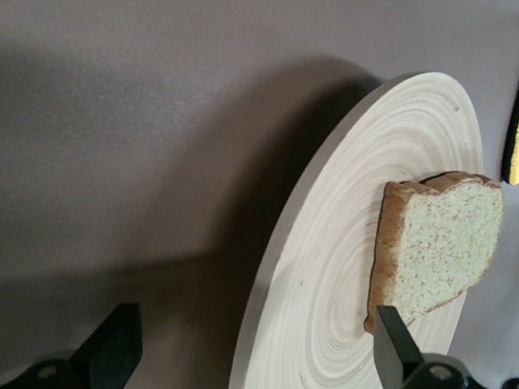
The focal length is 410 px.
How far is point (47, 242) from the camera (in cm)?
13.9
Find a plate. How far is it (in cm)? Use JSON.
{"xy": [365, 235], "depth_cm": 28.2}
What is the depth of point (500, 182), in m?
0.618
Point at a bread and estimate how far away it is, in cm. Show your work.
Location: (439, 245)
Endpoints: (426, 313), (447, 172)
Apparent size = √((447 − 426)² + (313 − 172)²) = 143 px
Real size ≈ 11.6 cm
Distance from the camera = focal length × real size / apparent size = 410 × 11.6 / 143 = 33.3 cm
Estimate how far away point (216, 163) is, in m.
0.190
